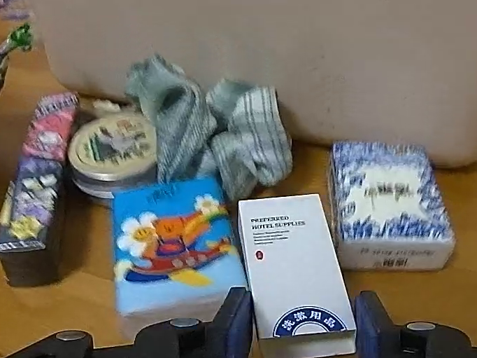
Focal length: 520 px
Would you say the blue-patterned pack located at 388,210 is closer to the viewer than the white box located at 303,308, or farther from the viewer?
Farther
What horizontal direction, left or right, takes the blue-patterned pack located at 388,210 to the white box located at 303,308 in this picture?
Left
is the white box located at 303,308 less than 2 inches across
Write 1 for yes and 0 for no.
1
